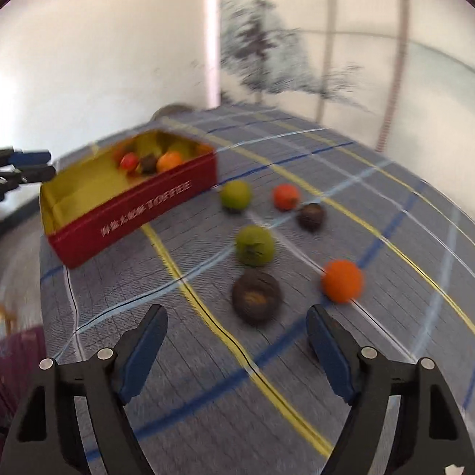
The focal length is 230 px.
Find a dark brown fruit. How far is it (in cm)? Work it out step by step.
Position in the image: (257, 297)
Endpoints: (245, 321), (266, 273)
Apparent size = sqrt((266 - 245)^2 + (321 - 273)^2) = 52 px
Real size ≈ 4.0 cm
Depth = focal length * real size / apparent size = 230 * 4.0 / 52 = 17.7 cm
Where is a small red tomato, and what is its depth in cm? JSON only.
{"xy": [129, 162], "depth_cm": 32.1}
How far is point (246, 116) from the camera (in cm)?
56.1
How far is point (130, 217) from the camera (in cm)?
23.0
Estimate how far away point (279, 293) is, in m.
0.170
